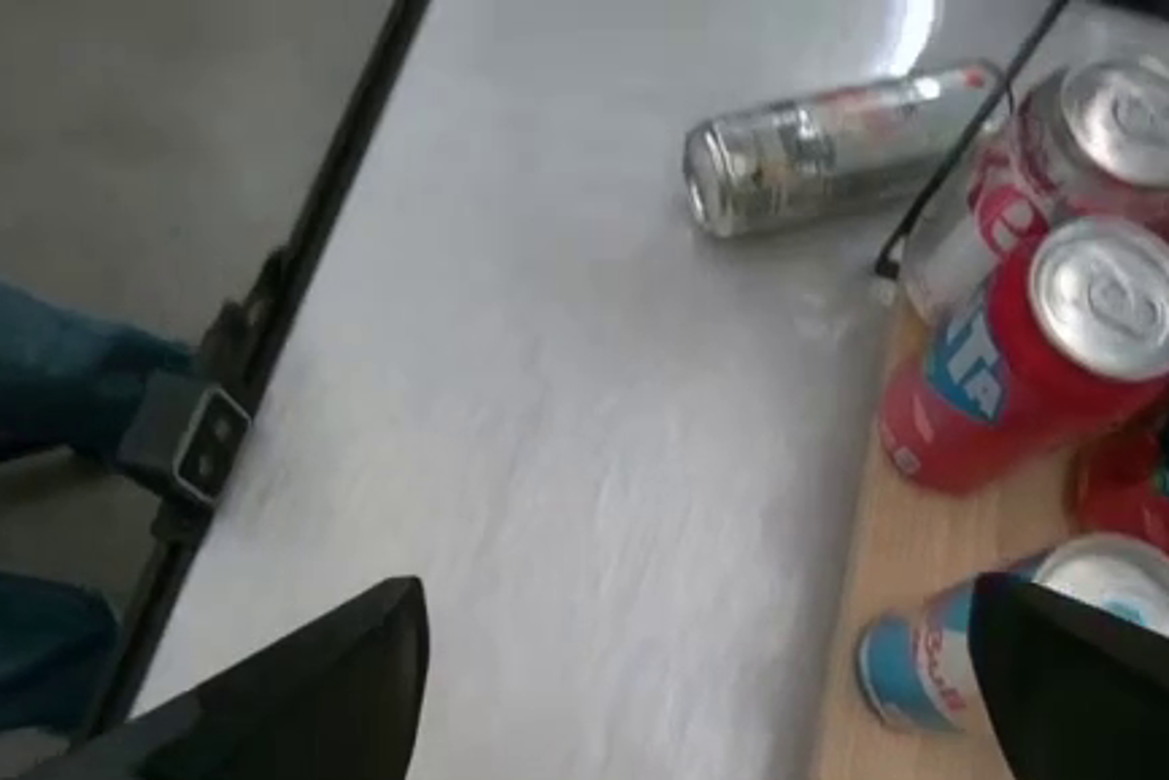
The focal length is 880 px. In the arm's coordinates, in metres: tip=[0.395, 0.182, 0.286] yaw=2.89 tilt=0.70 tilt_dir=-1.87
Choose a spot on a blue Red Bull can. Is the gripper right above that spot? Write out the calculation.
Blue Red Bull can: pixel (1110, 570)
Going straight down, the gripper lands at: (609, 752)
Gap right in the picture ≈ 0.125 m
Gap up in the picture ≈ 0.038 m
Picture right, in the arm's axes = (cos(yaw), sin(yaw)) = (cos(2.89), sin(2.89)) = (-0.969, 0.249)
Picture up, in the arm's axes = (-sin(yaw), cos(yaw)) = (-0.249, -0.969)
Move = gap right × picture right + gap up × picture up = 0.125 × (-0.969, 0.249) + 0.038 × (-0.249, -0.969) = (-0.131, -0.006) m
Target = tip + move = (0.395, 0.182) + (-0.131, -0.006) = (0.264, 0.176) m
Distance to move = √((-0.131)² + (-0.006)²) = 0.131 m
Lined up (within 0.02 m)? 0.131 ≥ 0.02, so no
